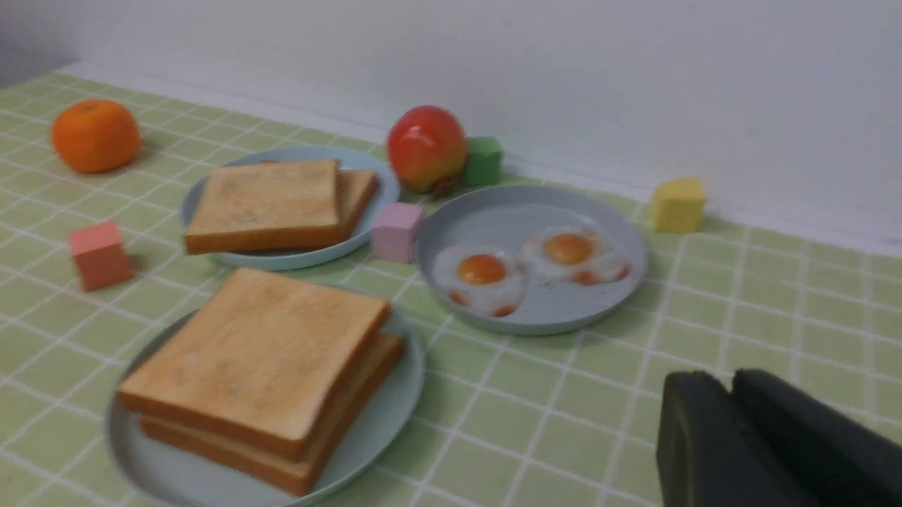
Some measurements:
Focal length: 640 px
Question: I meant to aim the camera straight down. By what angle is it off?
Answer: 53 deg

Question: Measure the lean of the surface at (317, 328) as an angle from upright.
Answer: 88 deg

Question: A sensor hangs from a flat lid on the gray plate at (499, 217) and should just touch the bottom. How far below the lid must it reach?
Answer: 1.6 centimetres

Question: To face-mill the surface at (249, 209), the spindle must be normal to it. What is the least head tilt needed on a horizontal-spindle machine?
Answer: 88 deg

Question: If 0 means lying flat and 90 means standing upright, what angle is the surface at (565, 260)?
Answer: 13 deg

